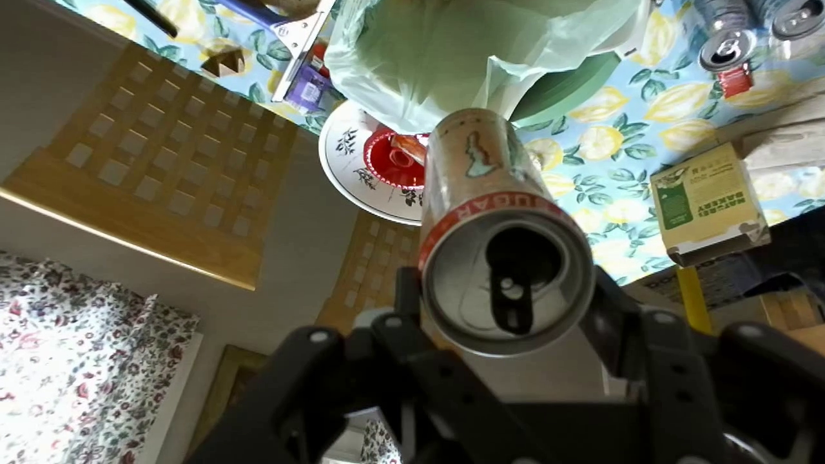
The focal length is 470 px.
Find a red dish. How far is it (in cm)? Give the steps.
Location: (394, 166)
Opposite edges: (377, 177), (406, 154)
Size in the image = √((406 − 377)² + (177 − 154)²) = 37 px
True size ≈ 6.7 cm
Depth = focal length × true size / size in the image = 470 × 6.7 / 37 = 85.1 cm
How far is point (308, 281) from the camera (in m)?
1.55
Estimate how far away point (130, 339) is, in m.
1.20
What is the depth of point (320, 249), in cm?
162.1
